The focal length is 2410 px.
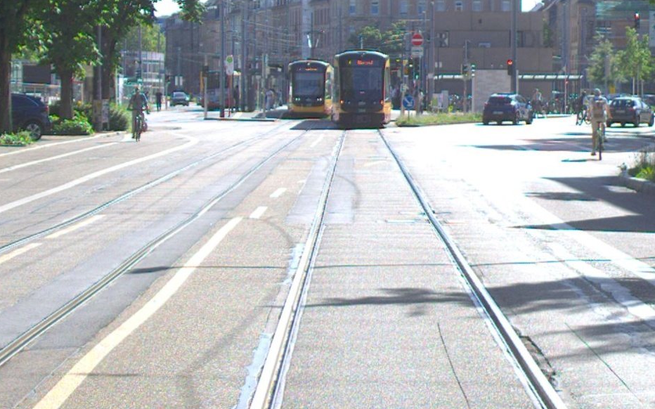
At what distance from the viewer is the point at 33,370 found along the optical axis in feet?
43.4

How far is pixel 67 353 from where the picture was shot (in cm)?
1396

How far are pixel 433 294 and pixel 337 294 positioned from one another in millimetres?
723

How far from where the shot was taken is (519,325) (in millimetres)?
15895

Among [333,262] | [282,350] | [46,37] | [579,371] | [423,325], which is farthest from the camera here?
[46,37]

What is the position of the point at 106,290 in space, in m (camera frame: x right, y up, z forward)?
(-1.72, -0.66, 18.87)

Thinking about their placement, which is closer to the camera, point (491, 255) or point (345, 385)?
point (345, 385)

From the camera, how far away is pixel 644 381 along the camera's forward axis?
41.6 feet

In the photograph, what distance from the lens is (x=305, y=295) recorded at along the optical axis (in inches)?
712

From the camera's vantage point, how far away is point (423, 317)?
16.1 metres

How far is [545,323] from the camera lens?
15.8 meters

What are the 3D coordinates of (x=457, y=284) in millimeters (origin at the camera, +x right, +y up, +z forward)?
(1032, -623, 19017)

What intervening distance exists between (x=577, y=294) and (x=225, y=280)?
299 centimetres

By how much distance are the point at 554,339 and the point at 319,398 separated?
10.7ft

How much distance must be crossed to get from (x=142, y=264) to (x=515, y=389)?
30.2 feet

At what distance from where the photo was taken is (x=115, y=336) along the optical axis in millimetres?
14906

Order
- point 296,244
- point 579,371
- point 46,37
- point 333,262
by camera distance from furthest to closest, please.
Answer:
point 46,37, point 296,244, point 333,262, point 579,371

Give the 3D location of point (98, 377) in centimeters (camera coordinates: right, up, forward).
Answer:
(-121, -91, 1286)

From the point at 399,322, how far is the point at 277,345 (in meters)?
1.39

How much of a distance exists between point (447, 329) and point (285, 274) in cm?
479

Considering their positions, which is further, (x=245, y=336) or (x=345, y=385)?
(x=245, y=336)

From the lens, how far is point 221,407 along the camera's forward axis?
11.6m

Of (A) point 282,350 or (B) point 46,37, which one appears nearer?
(A) point 282,350
